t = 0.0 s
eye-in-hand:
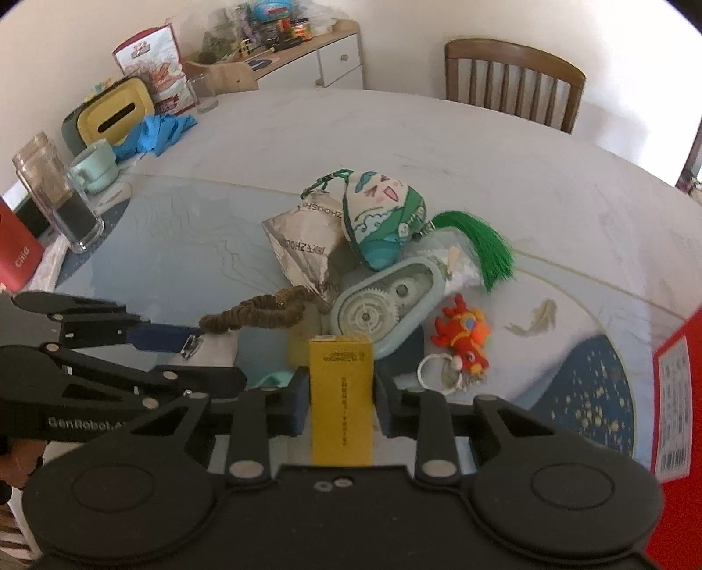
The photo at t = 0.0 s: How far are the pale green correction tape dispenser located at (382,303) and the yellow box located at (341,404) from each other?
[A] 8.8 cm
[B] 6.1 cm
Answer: [A]
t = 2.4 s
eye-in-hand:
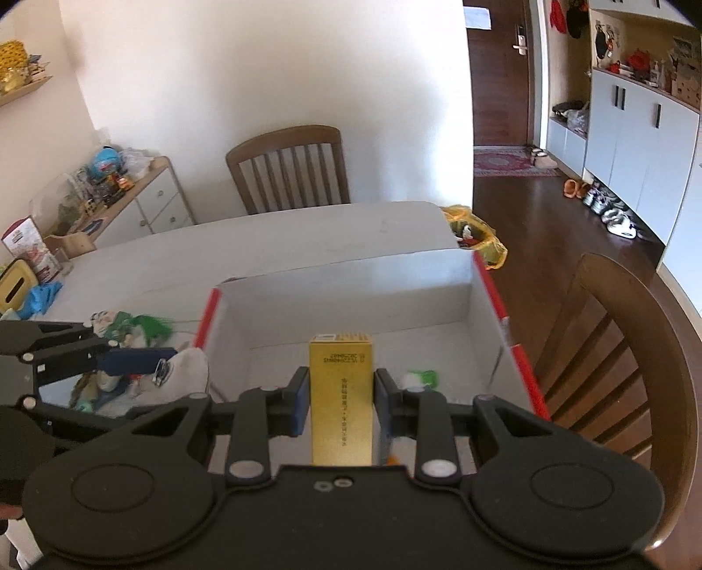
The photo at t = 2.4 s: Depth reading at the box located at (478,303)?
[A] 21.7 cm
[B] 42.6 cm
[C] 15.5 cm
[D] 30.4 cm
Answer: [D]
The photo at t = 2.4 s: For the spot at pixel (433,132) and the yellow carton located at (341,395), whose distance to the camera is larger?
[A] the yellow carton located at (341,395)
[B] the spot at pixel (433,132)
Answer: [B]
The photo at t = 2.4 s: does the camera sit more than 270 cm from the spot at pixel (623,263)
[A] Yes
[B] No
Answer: [B]
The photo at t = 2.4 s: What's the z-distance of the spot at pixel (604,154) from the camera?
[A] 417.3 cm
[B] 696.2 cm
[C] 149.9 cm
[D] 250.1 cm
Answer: [C]
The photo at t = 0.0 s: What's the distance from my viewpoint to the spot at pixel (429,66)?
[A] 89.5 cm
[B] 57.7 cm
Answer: [A]
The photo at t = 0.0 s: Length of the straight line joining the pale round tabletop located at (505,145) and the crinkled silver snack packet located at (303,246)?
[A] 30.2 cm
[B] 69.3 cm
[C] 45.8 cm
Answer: [A]
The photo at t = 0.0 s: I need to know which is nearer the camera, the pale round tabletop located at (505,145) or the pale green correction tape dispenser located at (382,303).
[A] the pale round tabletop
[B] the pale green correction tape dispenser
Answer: [B]
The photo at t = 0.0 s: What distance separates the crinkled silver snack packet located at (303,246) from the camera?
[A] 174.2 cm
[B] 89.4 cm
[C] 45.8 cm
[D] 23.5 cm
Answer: [D]
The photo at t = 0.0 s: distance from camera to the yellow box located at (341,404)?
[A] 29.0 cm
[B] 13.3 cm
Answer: [B]
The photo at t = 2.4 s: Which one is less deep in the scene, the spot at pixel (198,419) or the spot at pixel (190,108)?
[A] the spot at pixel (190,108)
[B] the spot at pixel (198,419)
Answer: [B]
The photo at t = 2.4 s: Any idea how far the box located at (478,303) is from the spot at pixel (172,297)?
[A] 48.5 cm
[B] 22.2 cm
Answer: [A]
